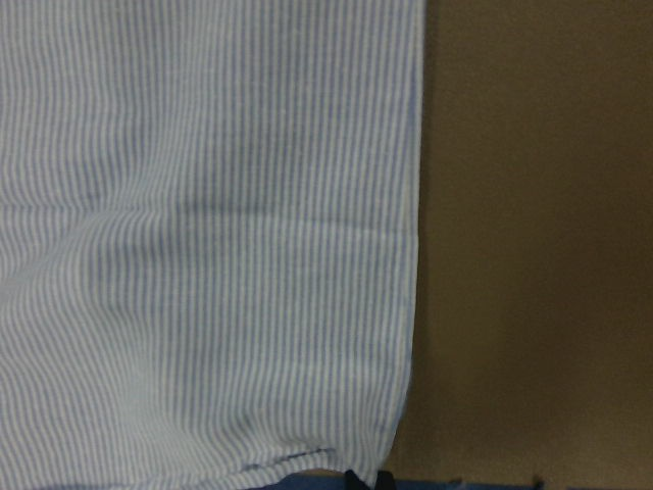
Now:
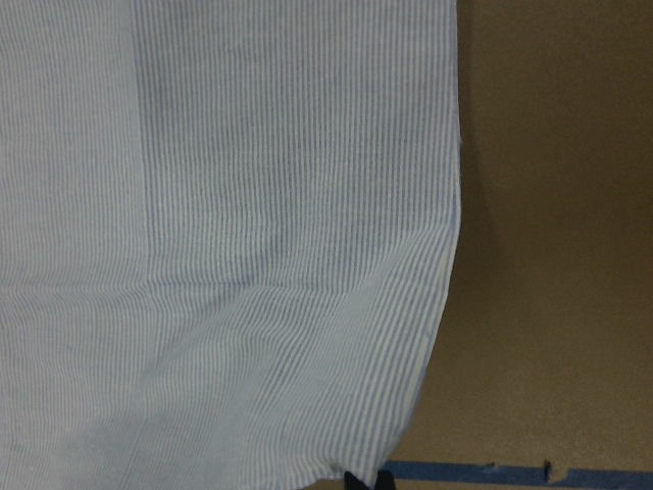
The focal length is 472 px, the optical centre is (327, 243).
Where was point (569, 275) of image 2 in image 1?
[584, 198]
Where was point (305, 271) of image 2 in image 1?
[178, 185]
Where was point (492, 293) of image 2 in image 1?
[465, 226]
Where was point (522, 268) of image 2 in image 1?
[514, 188]
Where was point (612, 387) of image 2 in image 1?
[634, 369]
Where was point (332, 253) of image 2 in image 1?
[220, 158]
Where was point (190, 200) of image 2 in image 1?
out of view
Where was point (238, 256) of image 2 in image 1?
[73, 162]
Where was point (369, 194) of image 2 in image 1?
[280, 61]
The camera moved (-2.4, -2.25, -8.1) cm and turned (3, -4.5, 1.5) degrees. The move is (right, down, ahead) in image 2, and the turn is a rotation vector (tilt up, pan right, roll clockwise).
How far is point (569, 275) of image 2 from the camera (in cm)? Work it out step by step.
Match in image 1: (584, 198)
Lens distortion: small
Corrected for the turn = (584, 198) rotated by (-3, 4.5, -1.5) degrees = (632, 214)
Shift in x = 632 - 569 = 63 px
Pixels from centre = 632 - 327 = 305 px
Depth = (focal length · move right - pixels from centre · move ahead) / shift = (472 · (-2.4) - 305 · (-8.1)) / 63 = (-1132.8 - (-2470.5)) / 63 = 1337.7 / 63 = 21.2 cm
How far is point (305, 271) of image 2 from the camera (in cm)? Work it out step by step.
Match in image 1: (178, 185)
Lens distortion: small
Corrected for the turn = (178, 185) rotated by (-3, 4.5, -1.5) degrees = (217, 214)
Shift in x = 217 - 305 = -88 px
Pixels from centre = 217 - 327 = -110 px
Depth = (focal length · move right - pixels from centre · move ahead) / shift = (472 · (-2.4) - (-110) · (-8.1)) / (-88) = (-1132.8 - 891) / (-88) = -2023.8 / (-88) = 23.0 cm
